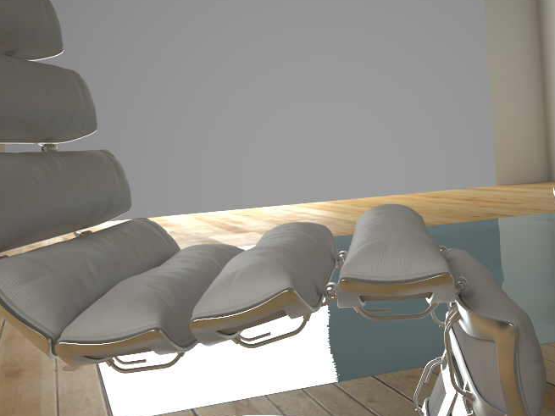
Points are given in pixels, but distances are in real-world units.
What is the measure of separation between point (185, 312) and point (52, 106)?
1.46ft

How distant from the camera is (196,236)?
4.71 m

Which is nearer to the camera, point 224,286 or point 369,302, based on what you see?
point 224,286

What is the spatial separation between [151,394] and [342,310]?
0.81m

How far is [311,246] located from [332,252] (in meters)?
0.17

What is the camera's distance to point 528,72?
754cm

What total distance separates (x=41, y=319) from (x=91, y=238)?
0.79ft

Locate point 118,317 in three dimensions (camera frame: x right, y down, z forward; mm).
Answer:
(-176, 120, 860)

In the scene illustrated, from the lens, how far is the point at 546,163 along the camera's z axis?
7657 millimetres

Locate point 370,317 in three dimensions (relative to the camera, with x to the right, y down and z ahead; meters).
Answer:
(0.11, 0.13, 0.91)

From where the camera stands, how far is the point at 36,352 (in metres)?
2.08

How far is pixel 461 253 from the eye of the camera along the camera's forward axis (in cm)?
128

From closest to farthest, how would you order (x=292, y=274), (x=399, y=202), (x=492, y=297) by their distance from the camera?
(x=292, y=274) < (x=492, y=297) < (x=399, y=202)

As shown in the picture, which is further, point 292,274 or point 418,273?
point 292,274

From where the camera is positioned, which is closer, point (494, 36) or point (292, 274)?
point (292, 274)

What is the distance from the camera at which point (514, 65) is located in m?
7.49

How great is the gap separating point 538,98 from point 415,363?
21.4 feet

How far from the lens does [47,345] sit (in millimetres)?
857

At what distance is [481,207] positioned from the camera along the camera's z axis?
530 centimetres

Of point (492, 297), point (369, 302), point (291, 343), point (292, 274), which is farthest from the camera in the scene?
point (369, 302)

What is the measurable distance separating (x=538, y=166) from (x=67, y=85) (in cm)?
708

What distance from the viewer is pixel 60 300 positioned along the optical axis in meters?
0.89

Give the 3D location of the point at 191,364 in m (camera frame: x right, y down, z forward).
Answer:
(-0.20, 0.37, 1.84)
